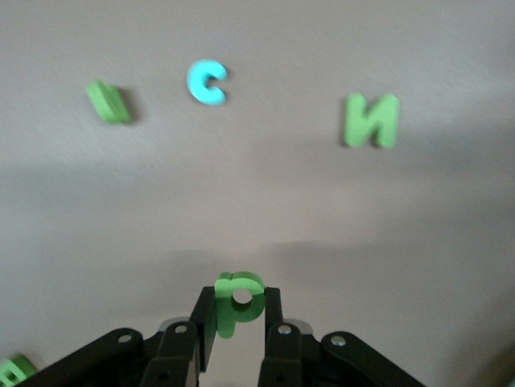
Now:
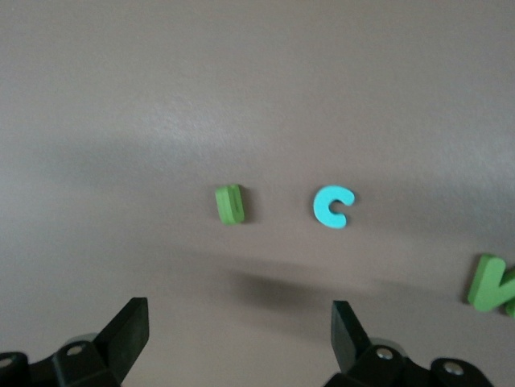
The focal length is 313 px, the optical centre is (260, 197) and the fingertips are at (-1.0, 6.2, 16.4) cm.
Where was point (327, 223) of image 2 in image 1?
[204, 99]
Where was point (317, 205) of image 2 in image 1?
[191, 82]
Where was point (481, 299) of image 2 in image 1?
[352, 134]
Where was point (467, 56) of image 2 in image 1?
out of view
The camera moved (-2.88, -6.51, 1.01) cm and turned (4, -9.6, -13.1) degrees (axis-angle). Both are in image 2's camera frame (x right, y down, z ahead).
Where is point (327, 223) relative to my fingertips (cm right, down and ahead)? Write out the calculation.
Same point in image 1: (204, 99)
Lens distortion: small
With the camera's turn undone = (204, 99) rotated by (-4, 9.6, 13.1) degrees = (278, 119)
Shift in y = 119 - 223 = -104 px
Pixels from centre = 119 - 197 = -78 px
Depth = (focal length · move down - pixels from centre · move ahead) / shift = (313 · (-6.51) - (-78) · 1.01) / (-104) = (-2037.63 - (-78.78)) / (-104) = -1958.85 / (-104) = 18.8 cm
Right of the camera = (x - centre x) · depth / focal length = (327 - 260) · 18.8 / 313 = 4.0 cm
Down from the camera = (y - centre y) · depth / focal length = (223 - 197) · 18.8 / 313 = 1.6 cm
From the fingertips = (right, down, depth) - fingertips = (4.0, 1.6, 18.8) - (-1.0, 6.2, 16.4) = (5.0, -4.6, 2.4) cm
Is that point where the fingertips would close? no
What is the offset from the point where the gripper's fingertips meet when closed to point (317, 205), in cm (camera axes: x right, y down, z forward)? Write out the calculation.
Same point in image 1: (191, 82)
Lens distortion: small
With the camera's turn undone = (191, 82) rotated by (-4, 9.6, 13.1) degrees = (269, 101)
Shift in y = 101 - 205 = -104 px
Pixels from centre = 101 - 197 = -96 px
Depth = (focal length · move down - pixels from centre · move ahead) / shift = (313 · (-6.51) - (-96) · 1.01) / (-104) = (-2037.63 - (-96.96)) / (-104) = -1940.67 / (-104) = 18.7 cm
Right of the camera = (x - centre x) · depth / focal length = (317 - 260) · 18.7 / 313 = 3.4 cm
Down from the camera = (y - centre y) · depth / focal length = (205 - 197) · 18.7 / 313 = 0.5 cm
From the fingertips = (right, down, depth) - fingertips = (3.4, 0.5, 18.7) - (-1.0, 6.2, 16.4) = (4.4, -5.7, 2.3) cm
Is that point where the fingertips would close? no
